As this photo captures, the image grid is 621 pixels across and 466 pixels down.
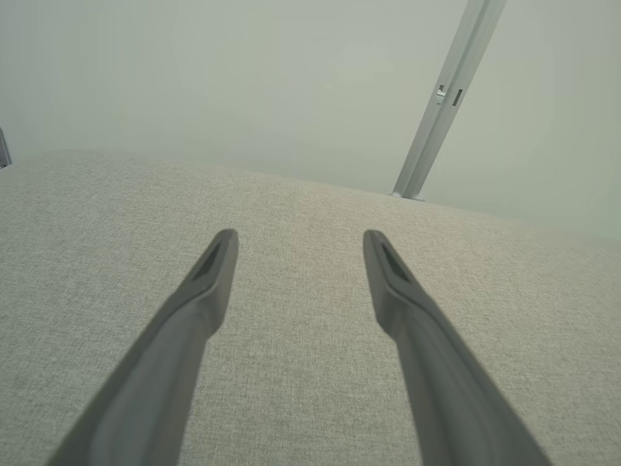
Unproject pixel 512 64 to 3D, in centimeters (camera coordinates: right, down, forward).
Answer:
(42.0, -35.1, 65.1)

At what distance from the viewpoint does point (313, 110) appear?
0.678 m

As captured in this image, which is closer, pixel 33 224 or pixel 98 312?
pixel 98 312

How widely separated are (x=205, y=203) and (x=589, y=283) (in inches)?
17.97

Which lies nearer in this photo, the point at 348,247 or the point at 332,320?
the point at 332,320

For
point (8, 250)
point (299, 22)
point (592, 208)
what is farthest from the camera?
point (592, 208)

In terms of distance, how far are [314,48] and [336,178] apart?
0.289m

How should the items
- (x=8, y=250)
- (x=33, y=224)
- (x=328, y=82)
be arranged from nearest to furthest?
(x=8, y=250) → (x=33, y=224) → (x=328, y=82)

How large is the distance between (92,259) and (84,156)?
0.747ft

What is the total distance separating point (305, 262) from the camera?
294mm

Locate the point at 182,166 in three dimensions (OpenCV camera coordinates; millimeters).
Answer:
(-175, -91, 416)

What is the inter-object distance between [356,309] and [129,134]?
683 mm

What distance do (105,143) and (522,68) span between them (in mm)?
931

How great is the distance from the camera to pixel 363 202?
43.1cm

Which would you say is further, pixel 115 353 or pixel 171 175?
pixel 171 175

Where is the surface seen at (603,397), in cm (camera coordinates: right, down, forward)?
(22.7, 12.8, 24.7)

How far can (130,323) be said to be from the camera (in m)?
0.207

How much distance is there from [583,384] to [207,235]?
338 mm

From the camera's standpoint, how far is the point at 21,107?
25.10 inches

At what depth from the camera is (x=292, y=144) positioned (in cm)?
71.8

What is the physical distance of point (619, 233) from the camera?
0.908 m

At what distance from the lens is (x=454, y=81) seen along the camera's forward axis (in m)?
0.663

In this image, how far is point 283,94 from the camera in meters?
0.654
